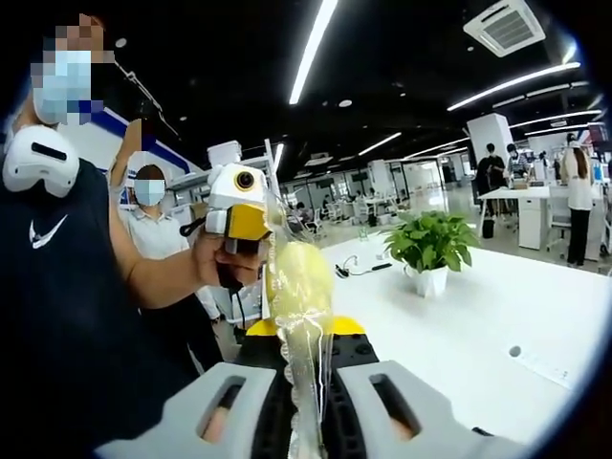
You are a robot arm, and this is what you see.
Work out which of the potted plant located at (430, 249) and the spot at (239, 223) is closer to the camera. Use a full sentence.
Comparing the potted plant located at (430, 249) with the spot at (239, 223), the nearer to the camera is the spot at (239, 223).
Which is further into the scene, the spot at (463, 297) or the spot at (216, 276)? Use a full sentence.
Measured from the camera, the farther of the spot at (463, 297) and the spot at (216, 276) is the spot at (463, 297).
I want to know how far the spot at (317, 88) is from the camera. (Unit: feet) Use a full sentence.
The z-distance from the camera to the spot at (317, 88) is 8 feet.
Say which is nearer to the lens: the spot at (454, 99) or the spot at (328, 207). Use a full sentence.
Looking at the spot at (454, 99) and the spot at (328, 207), what sits nearer the lens is the spot at (454, 99).
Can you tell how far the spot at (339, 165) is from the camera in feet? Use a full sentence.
From the viewpoint of this photo, the spot at (339, 165) is 19 feet away.
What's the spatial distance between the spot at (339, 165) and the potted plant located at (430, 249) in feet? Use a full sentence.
The distance separating the spot at (339, 165) and the potted plant located at (430, 249) is roughly 18 feet.
